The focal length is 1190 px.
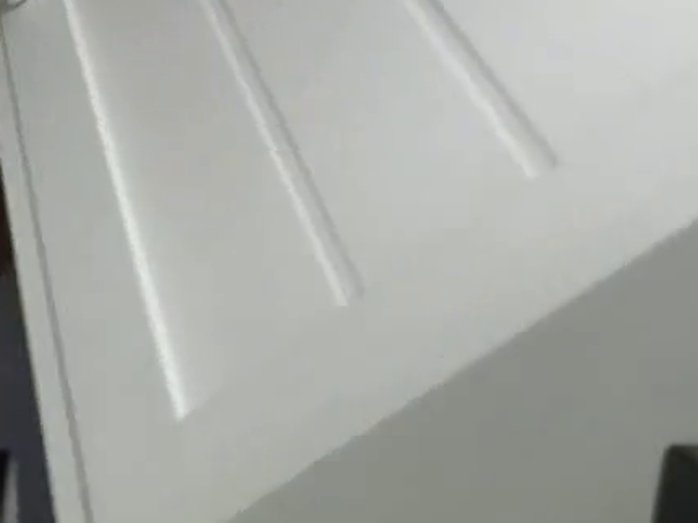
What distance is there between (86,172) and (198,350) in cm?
13.8

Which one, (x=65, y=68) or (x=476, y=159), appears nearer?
(x=476, y=159)

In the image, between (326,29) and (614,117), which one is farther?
(326,29)

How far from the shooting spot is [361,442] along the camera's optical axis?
32.5 cm

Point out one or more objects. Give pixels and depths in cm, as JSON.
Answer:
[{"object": "grooved white door", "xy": [302, 86], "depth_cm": 45.6}]

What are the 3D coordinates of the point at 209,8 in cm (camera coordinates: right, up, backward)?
(-6.2, 11.1, -52.9)

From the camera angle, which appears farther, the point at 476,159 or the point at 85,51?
the point at 85,51

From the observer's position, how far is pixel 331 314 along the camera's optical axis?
1.195 ft

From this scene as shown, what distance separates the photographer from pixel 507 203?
1.164 ft

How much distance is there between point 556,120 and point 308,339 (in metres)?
0.098

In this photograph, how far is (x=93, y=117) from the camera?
52.2cm

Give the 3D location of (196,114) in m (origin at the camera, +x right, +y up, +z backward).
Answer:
(-0.062, 0.060, -0.482)

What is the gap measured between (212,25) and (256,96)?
68 mm

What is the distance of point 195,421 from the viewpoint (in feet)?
1.202

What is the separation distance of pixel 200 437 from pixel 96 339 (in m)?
0.084

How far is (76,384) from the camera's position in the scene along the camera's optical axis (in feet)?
1.359

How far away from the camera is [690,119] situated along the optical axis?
339 millimetres

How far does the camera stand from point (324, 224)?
40.1 centimetres
